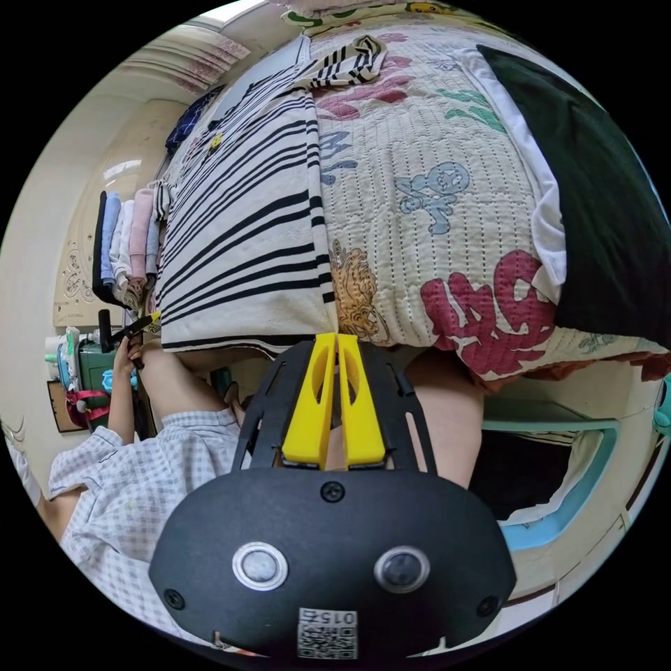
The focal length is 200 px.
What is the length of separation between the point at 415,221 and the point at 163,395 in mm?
929

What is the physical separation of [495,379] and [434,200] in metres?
0.233

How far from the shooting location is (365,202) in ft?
0.642

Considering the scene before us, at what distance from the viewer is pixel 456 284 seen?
172mm

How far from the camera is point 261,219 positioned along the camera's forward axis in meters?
0.257

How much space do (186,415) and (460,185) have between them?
2.877 ft

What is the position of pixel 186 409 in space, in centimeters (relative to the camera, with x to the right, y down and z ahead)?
(-56.6, 25.8, 58.7)

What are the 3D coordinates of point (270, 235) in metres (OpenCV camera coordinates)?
(-0.095, -0.151, 0.251)

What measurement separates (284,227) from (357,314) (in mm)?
157

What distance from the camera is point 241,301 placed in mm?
287

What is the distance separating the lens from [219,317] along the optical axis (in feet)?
1.053

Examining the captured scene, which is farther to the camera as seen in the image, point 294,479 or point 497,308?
point 497,308

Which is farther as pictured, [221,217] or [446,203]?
[221,217]

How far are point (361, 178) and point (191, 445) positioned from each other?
0.631 m

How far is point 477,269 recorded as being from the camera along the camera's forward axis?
15.7 centimetres

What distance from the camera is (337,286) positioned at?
228 mm

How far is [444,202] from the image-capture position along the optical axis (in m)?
0.158

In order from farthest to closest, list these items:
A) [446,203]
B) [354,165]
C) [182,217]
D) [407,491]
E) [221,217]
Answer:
[182,217] > [221,217] > [354,165] > [446,203] > [407,491]

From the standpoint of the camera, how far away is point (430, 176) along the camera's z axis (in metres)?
0.157

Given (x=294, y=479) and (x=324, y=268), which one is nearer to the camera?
(x=294, y=479)

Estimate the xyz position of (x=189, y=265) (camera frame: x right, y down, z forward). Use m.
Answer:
(-0.353, -0.181, 0.375)

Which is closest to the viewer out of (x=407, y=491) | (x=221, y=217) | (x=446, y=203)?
(x=407, y=491)

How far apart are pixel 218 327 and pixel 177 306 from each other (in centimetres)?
24.4
